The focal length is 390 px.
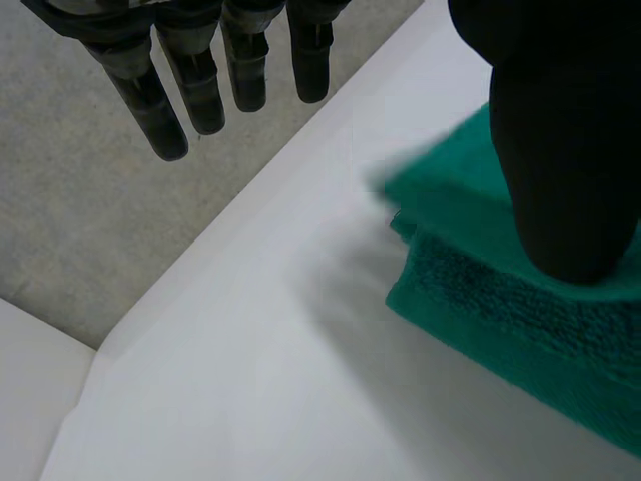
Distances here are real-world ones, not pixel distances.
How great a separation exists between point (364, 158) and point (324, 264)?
0.395 ft

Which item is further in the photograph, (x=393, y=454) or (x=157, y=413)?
(x=157, y=413)

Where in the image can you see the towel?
(521,321)

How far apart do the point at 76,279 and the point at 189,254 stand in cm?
17.6

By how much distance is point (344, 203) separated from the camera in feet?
1.046

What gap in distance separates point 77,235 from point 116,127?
16.8cm

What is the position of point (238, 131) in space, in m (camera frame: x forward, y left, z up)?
(0.594, 0.125, 0.170)

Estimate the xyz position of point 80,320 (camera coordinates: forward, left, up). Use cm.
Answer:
(60.6, 37.4, -11.9)

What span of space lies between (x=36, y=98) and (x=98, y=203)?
0.151 m

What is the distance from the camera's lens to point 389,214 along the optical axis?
0.262 metres

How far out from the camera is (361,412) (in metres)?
0.177

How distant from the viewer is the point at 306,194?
392 millimetres

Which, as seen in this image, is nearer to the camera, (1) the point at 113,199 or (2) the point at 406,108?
(2) the point at 406,108

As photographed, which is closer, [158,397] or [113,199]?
[158,397]

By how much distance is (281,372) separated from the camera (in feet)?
0.759

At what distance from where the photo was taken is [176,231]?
2.005 feet

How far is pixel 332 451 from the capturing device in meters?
0.174

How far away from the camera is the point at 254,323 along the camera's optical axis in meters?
0.291
